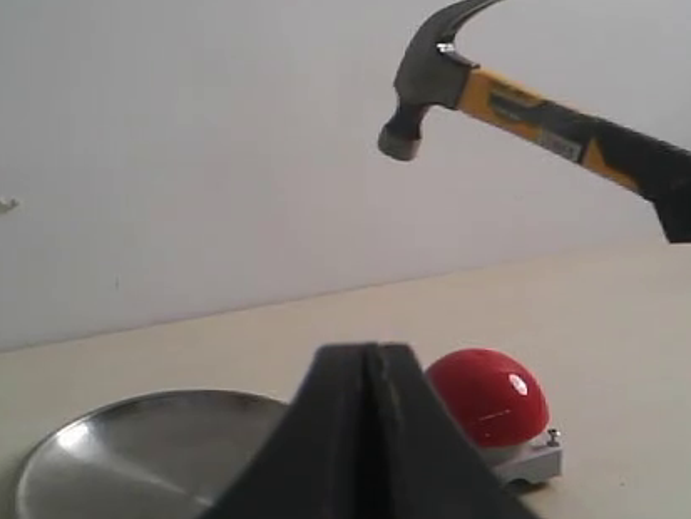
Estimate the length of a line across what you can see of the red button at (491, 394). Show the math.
Physical size ≈ 7.1 cm
Edge pixels: (463, 350), (522, 443)
Size in the image = √((522 − 463)² + (443 − 350)²) = 110 px
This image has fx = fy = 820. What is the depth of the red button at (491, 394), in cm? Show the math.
Depth = focal length × physical size ÷ size in the image = 820 × 7.1 ÷ 110 = 52.9 cm
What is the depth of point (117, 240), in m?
0.714
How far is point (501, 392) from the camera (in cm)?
52.8
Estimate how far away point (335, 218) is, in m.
0.832
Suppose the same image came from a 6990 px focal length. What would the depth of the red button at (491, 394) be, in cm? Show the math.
Depth = focal length × physical size ÷ size in the image = 6990 × 7.1 ÷ 110 = 451.2 cm
